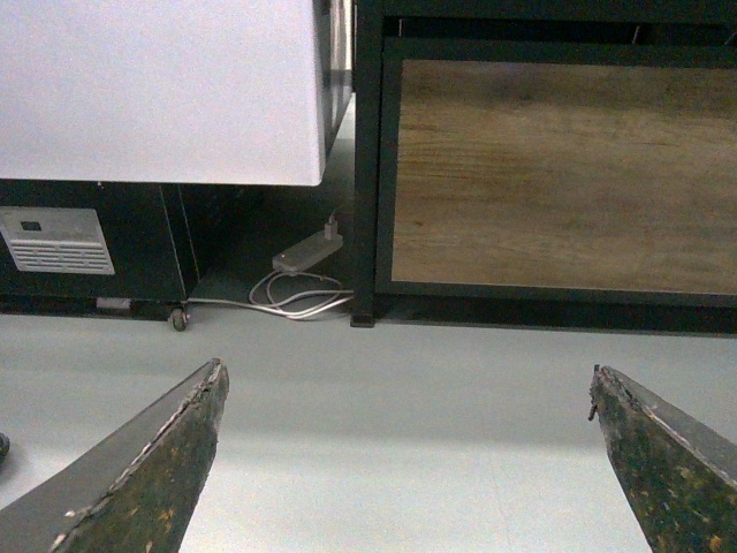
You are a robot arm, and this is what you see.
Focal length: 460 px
What depth does the camera see the point at x=673, y=257 at? Report lengths in cm. Tell me briefly.
Answer: Roughly 88.5 cm from the viewpoint.
What is the true 3D distance from the point at x=673, y=257 to the point at x=181, y=475? Report lengths in cm. Tell me briefly.
Answer: Straight line: 102.4 cm.
What's farther from the viewpoint: the point at x=717, y=150 or the point at x=181, y=475? Tell me briefly.
Answer: The point at x=717, y=150 sits farther back.
Checking: how far is the point at x=632, y=203 from my camera right now? Report lengths in cm. Tell me briefly.
Answer: Approximately 82.3 cm.
Depth-wise, how much farther is the point at x=415, y=257 than the point at x=372, y=129? Report lengths in cm. Tell me briefly.
Answer: That's about 15.8 cm.
How far off is the point at x=372, y=129 from the point at x=632, y=203? Report lengths in cm. Tell me briefly.
Answer: Straight line: 49.0 cm.
